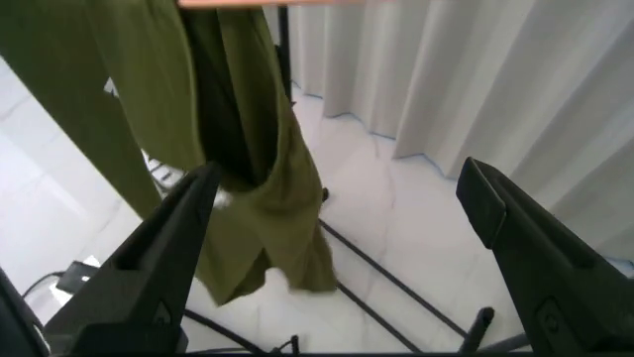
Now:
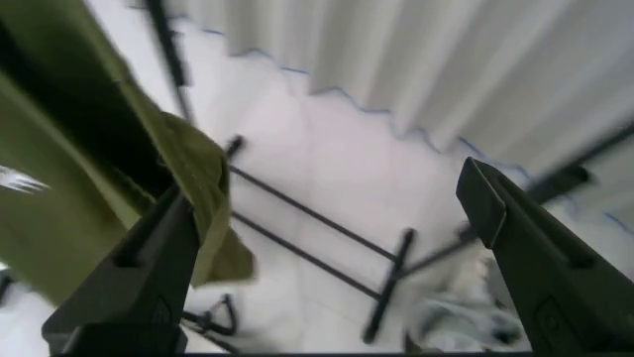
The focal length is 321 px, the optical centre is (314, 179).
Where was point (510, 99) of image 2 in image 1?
[615, 185]
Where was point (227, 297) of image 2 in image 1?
[295, 338]
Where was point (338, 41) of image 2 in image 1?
[428, 113]
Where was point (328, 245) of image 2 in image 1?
[397, 307]
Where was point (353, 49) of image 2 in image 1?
[442, 121]
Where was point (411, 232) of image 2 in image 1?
[491, 313]
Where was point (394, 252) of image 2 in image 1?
[468, 329]
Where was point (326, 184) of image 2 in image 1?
[401, 246]
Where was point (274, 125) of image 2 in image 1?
[358, 183]
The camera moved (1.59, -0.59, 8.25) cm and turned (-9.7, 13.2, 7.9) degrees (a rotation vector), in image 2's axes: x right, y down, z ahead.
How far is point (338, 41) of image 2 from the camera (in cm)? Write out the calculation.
In image 1: (428, 113)
Lens distortion: small
With the camera's turn undone = (428, 113) rotated by (9.7, -13.2, -7.9) degrees = (340, 48)
Disparity in y = 48 - 41 = 7 px, too small to triangulate
Depth by eye ≈ 117.0 cm
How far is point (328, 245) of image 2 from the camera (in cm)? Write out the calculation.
In image 1: (397, 307)
Lens distortion: small
With the camera's turn undone = (397, 307) rotated by (9.7, -13.2, -7.9) degrees = (331, 238)
Disparity in y = 238 - 245 = -7 px, too small to triangulate
Depth by eye ≈ 106.7 cm
